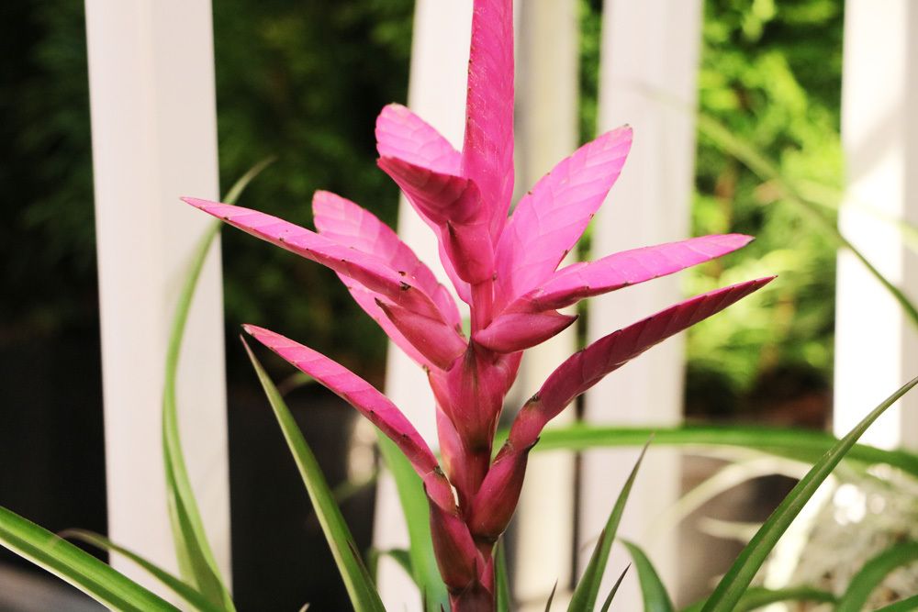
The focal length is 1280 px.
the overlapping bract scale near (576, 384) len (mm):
110
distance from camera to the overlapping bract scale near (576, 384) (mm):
362
